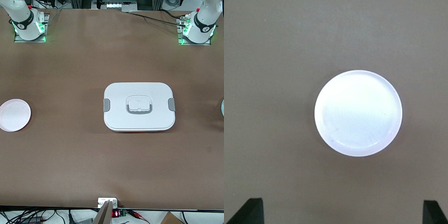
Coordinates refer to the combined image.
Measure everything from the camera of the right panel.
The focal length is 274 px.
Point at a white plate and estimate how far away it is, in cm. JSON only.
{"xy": [358, 114], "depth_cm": 58.9}
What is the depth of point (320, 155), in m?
0.602
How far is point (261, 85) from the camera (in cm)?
57.6
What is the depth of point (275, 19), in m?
0.558
